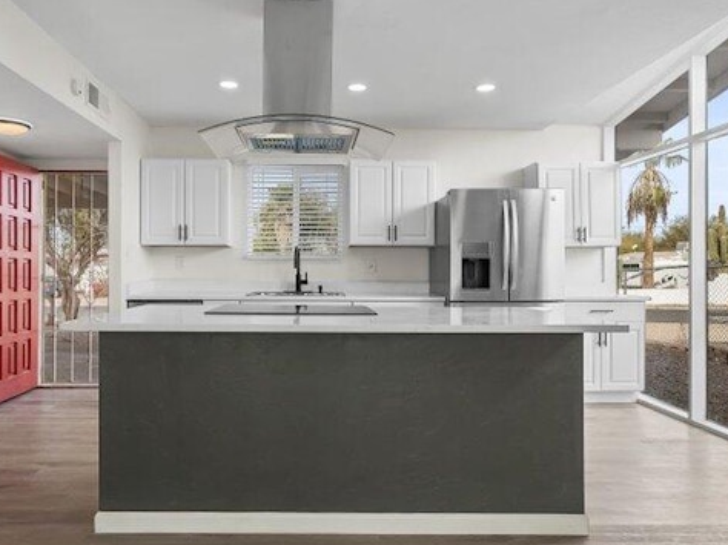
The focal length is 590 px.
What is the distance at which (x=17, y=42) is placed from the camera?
9.78 feet

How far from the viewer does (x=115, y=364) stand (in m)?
2.52

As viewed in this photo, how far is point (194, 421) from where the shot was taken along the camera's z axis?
2.53m

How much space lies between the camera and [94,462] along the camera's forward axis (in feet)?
11.0

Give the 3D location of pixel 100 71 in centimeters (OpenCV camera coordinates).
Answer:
(-178, -136, 390)

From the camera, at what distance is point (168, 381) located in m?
2.53

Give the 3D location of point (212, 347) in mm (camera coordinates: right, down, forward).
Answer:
(-656, 325, 2540)

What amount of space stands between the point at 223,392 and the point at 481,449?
3.75 ft

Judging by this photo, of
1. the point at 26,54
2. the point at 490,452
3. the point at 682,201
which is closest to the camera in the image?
the point at 490,452

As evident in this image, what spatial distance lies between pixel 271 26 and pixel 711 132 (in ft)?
10.6

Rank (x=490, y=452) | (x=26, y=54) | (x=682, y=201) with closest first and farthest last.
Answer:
(x=490, y=452), (x=26, y=54), (x=682, y=201)

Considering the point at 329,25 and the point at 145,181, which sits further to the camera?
the point at 145,181

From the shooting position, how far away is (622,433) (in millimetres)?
4238

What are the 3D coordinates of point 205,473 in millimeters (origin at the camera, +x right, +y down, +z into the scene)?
(-687, 866, 2537)

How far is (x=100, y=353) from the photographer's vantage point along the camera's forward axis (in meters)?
2.54

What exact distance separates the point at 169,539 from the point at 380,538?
0.88m

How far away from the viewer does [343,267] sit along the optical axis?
555cm

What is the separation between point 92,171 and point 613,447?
15.5 ft

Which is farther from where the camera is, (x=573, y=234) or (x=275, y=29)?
(x=573, y=234)

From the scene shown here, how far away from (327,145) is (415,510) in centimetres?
189

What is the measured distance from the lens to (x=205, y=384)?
2.54 m

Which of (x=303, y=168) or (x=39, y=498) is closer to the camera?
(x=39, y=498)

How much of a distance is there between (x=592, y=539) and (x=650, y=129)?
377 centimetres
